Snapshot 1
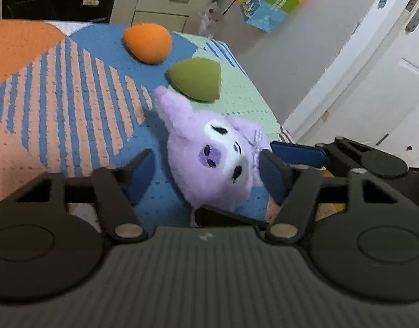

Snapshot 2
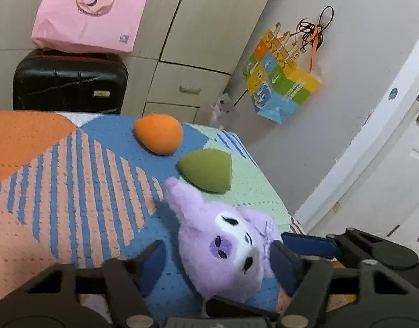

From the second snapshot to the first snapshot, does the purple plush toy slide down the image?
No.
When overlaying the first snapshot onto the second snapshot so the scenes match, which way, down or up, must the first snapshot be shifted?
Down.
